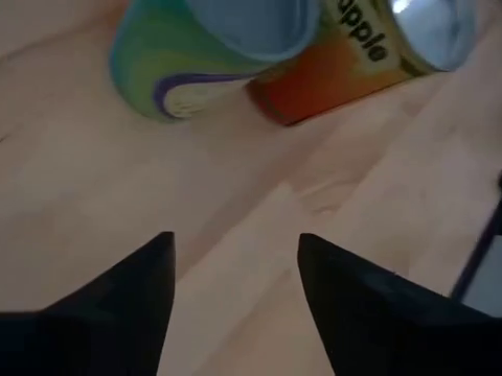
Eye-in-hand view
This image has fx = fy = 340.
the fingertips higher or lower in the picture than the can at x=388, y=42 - Lower.
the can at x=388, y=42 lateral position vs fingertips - Right 6.3 cm.
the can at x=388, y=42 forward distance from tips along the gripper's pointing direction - 5.4 cm.
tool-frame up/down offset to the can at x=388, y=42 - Up 6.6 cm.
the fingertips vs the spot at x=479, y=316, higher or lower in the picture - Higher.
